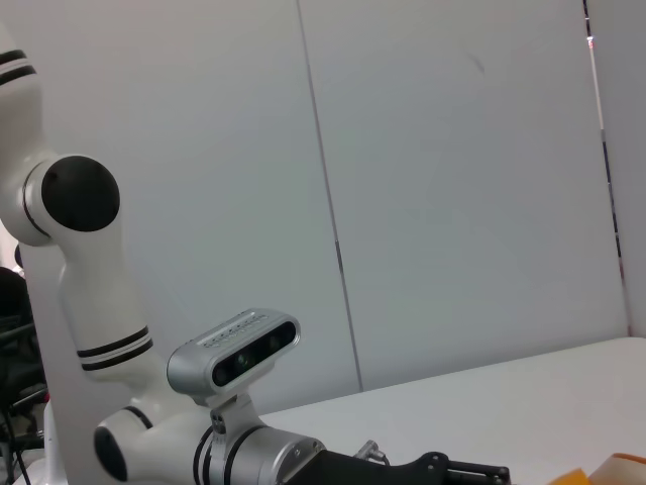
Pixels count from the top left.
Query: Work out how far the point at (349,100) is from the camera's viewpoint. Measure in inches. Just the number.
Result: 34.9
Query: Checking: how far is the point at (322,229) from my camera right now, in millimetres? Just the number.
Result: 893
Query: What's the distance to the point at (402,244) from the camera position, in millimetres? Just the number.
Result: 911
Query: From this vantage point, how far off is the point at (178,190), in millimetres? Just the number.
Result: 863
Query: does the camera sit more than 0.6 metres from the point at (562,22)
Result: yes
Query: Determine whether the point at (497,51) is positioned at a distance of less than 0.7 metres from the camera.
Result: no
